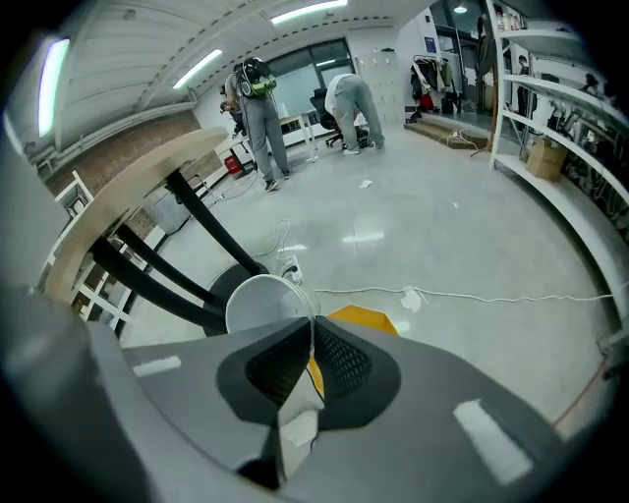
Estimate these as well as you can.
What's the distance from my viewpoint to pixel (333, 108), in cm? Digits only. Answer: 153.4
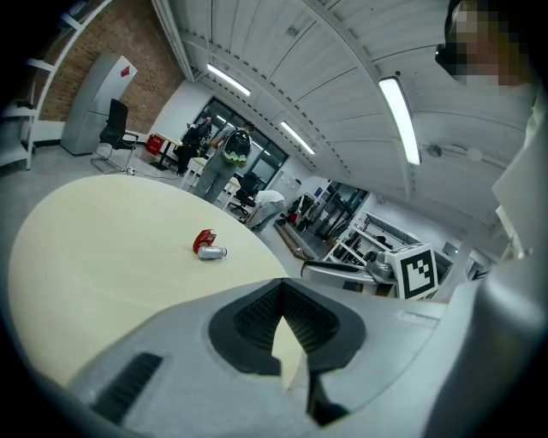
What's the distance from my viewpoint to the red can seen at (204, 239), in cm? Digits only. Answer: 39.0
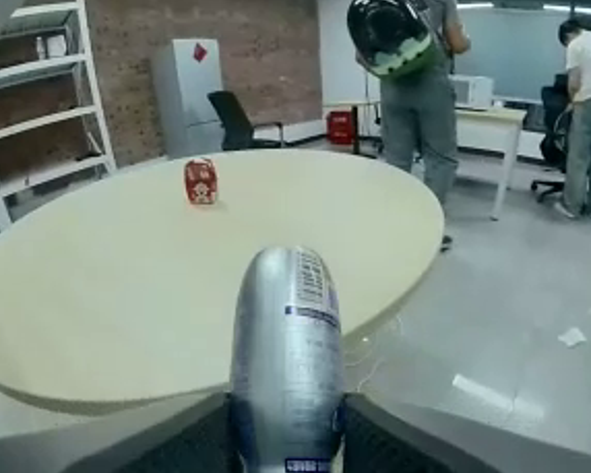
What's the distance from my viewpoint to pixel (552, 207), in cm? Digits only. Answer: 226.3
